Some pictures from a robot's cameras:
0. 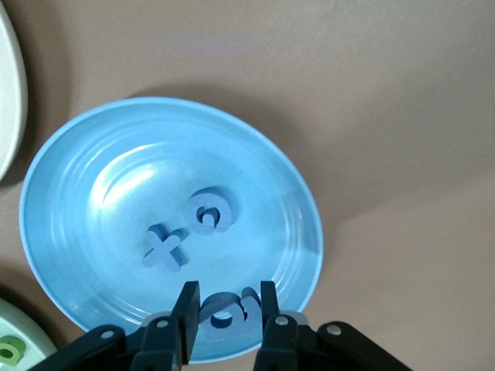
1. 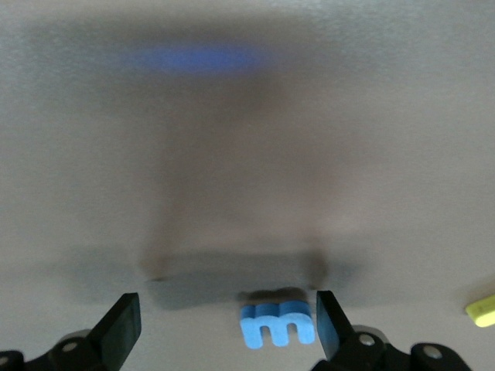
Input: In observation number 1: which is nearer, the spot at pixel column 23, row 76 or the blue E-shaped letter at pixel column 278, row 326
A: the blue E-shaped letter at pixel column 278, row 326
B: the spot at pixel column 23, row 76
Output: B
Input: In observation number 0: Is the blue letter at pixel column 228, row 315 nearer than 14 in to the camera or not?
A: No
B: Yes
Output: B
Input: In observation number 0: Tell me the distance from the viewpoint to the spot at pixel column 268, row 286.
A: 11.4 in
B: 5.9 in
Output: B
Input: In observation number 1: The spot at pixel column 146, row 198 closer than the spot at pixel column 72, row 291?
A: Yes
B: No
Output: A
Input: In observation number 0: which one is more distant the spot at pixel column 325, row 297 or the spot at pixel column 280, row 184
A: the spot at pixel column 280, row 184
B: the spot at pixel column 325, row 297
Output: B
